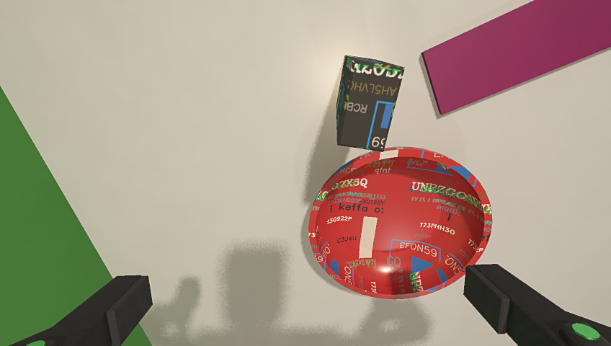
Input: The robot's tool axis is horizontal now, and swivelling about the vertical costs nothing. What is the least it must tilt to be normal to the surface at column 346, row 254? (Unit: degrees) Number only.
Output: 49
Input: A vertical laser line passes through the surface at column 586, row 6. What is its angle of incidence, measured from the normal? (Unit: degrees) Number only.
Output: 0
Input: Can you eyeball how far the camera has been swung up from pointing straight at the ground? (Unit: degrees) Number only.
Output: 24
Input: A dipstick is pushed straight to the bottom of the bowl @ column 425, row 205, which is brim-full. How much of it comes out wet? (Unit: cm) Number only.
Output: 2
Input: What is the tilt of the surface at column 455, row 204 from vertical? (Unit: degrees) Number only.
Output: 53
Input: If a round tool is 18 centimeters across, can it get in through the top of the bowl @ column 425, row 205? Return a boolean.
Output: false
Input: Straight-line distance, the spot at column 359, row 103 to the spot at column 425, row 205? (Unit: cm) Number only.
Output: 10
